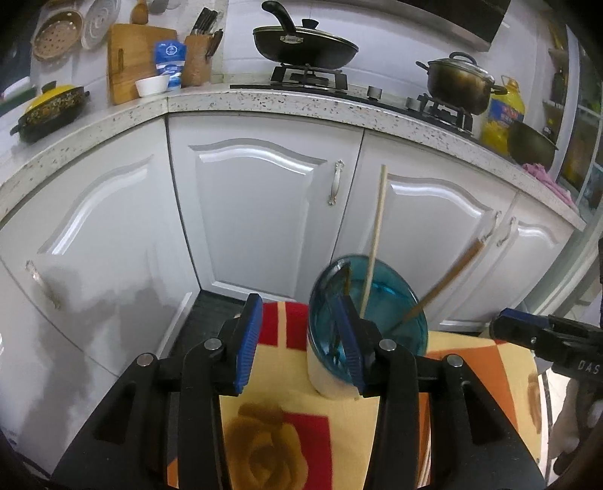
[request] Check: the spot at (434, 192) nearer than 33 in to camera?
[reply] yes
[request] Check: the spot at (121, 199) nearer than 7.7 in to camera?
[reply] no
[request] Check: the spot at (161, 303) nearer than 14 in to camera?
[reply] no
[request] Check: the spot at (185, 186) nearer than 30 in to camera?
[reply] yes
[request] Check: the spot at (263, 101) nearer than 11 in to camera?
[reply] no
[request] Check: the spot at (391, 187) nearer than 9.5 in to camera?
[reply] no
